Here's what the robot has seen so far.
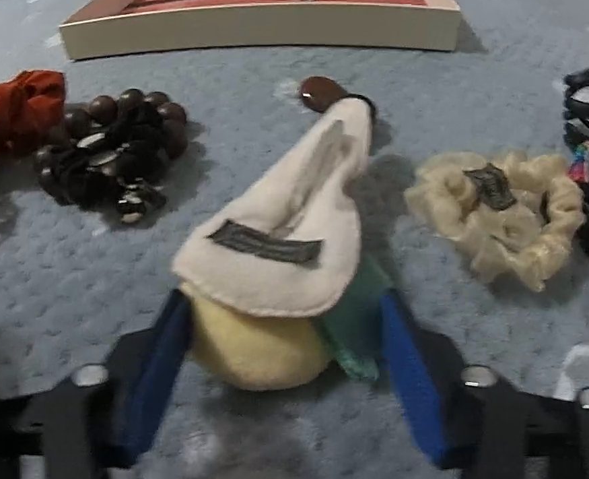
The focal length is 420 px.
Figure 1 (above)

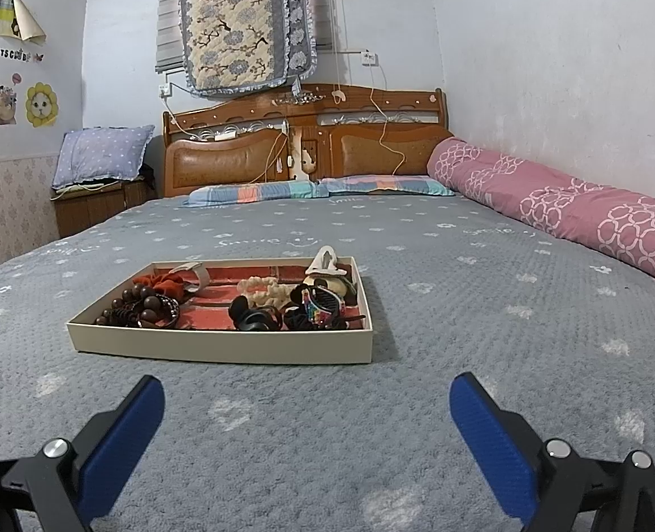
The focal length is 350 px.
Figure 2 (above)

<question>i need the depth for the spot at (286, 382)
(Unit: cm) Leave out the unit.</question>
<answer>28.6</answer>
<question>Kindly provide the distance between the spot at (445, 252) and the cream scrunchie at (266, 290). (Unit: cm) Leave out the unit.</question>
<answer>36.9</answer>
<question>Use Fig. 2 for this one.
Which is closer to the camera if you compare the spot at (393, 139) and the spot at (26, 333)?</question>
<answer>spot at (26, 333)</answer>
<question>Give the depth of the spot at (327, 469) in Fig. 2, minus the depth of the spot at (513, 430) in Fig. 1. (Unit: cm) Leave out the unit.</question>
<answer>13.3</answer>
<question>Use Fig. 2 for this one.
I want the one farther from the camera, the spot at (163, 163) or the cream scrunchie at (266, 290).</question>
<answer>spot at (163, 163)</answer>
